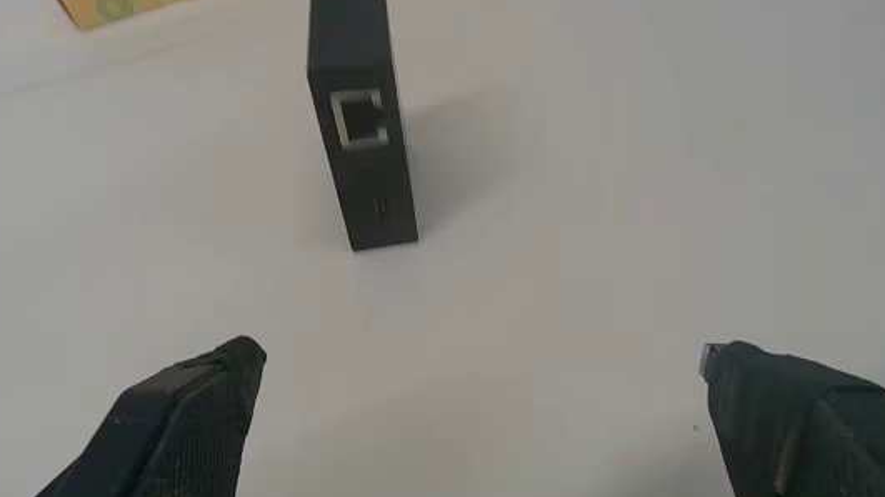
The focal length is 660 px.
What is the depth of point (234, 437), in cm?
9.0
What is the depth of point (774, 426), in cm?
7.9
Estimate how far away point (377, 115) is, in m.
0.153
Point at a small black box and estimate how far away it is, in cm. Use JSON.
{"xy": [350, 54], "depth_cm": 14.6}
